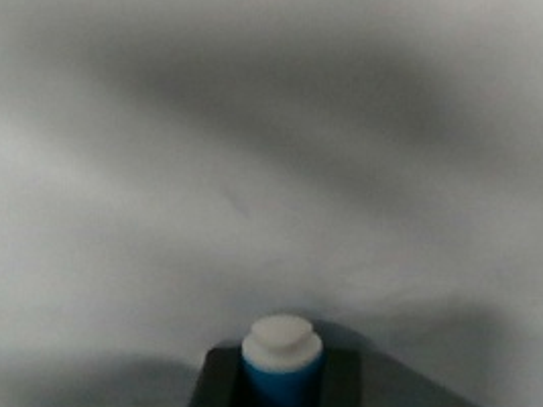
Pixel (x=415, y=66) sits 14.7 cm from the camera.
Along the camera's viewing axis, pixel (x=220, y=196) is 15.9 cm out.
The estimated depth of pixel (x=143, y=233) from the camera is 16.2 cm.
